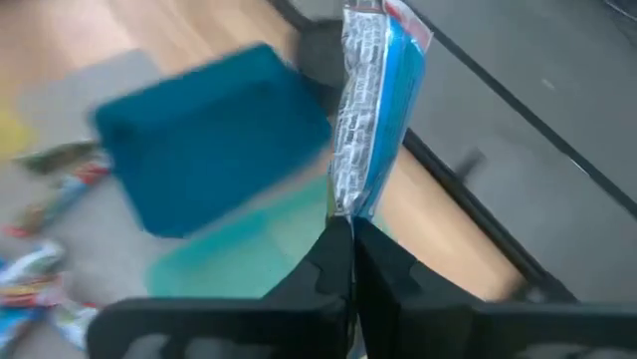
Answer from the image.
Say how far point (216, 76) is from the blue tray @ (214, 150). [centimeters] 10.6
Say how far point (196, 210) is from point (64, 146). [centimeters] 18.3
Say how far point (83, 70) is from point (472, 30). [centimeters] 216.2
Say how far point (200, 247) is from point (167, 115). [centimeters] 19.7
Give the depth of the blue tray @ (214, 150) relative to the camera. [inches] 18.1
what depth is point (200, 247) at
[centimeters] 40.3
